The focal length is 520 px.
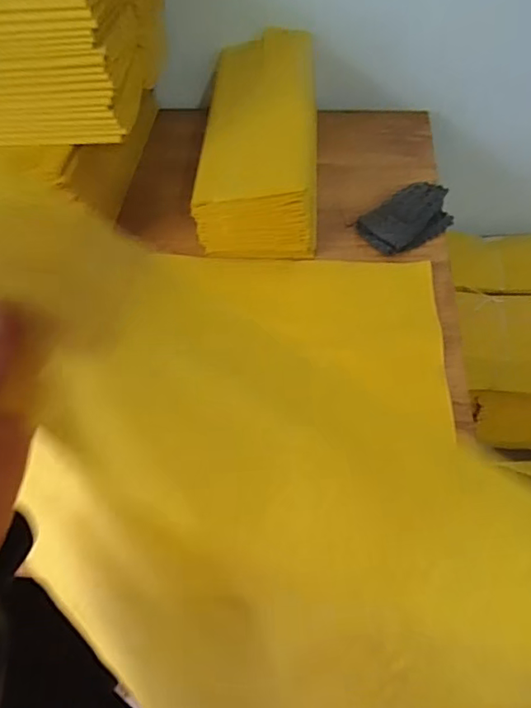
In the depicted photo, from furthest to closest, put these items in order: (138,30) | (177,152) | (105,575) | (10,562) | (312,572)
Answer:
(177,152) → (138,30) → (312,572) → (105,575) → (10,562)

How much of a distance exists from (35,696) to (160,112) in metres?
0.736

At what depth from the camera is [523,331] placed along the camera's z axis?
2.497 feet

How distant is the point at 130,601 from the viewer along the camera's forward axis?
1.419ft

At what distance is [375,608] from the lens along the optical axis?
1.574 feet

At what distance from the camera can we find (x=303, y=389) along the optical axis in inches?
20.63

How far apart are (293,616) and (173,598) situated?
0.372ft

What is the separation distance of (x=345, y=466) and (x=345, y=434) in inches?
1.24

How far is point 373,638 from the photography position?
472mm

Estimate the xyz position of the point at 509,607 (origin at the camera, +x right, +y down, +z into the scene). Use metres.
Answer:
(0.210, 0.218, 0.448)

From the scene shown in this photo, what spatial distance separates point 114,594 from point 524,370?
2.058 feet

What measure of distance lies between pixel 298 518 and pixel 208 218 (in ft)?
1.066

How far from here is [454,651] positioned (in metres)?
0.453

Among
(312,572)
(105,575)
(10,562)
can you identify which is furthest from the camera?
(312,572)

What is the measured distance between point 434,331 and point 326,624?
0.969ft

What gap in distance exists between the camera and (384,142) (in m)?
0.716

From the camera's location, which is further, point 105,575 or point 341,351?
point 341,351

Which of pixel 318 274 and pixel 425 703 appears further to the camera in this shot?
pixel 318 274

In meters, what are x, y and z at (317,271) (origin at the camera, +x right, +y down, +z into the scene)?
(0.059, -0.093, 0.582)

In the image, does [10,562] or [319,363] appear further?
[319,363]

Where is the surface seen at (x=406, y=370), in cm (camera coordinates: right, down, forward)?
(13.9, 1.7, 51.6)

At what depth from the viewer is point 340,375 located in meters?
0.526

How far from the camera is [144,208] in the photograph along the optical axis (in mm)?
653
